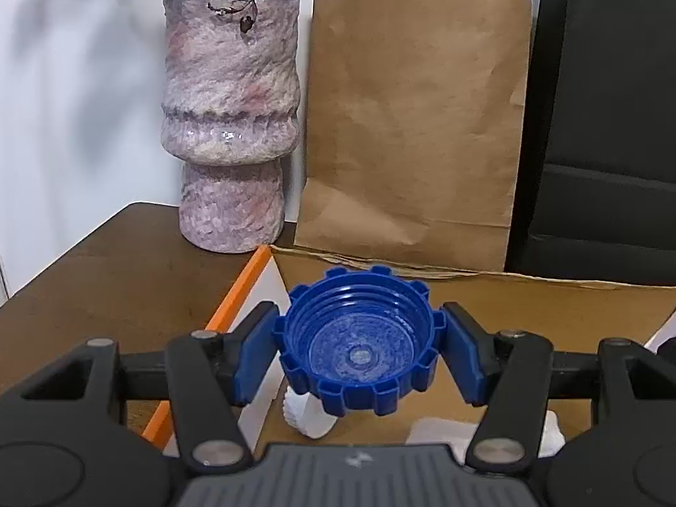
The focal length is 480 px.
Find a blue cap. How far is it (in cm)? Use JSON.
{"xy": [358, 338], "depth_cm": 14.6}
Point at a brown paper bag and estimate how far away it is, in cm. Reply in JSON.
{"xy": [419, 72], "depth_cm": 42.0}
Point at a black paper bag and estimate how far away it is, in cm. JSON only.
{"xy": [658, 80], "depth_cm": 34.6}
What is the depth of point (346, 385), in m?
0.125
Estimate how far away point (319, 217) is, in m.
0.476
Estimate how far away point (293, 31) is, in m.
0.409
